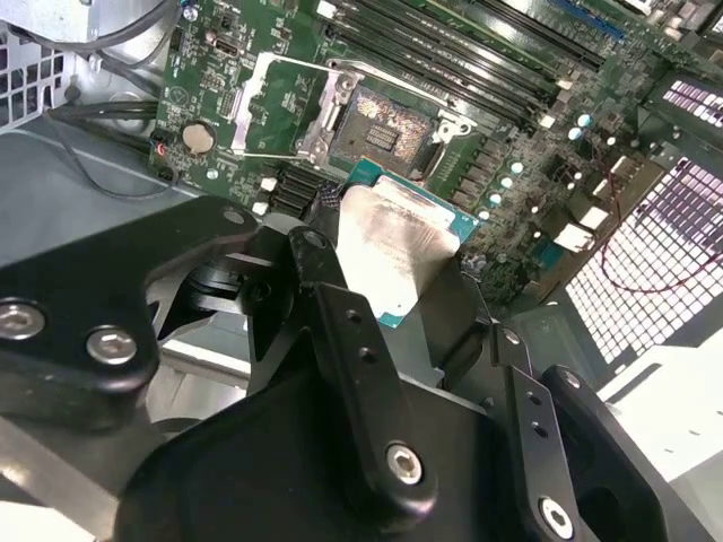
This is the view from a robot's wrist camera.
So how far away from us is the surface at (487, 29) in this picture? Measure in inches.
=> 10.2 inches
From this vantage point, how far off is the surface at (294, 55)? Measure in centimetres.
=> 27.3 centimetres
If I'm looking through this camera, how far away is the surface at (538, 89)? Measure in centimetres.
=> 27.8 centimetres
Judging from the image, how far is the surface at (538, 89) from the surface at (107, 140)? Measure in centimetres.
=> 29.7 centimetres
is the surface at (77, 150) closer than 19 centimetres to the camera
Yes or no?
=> no
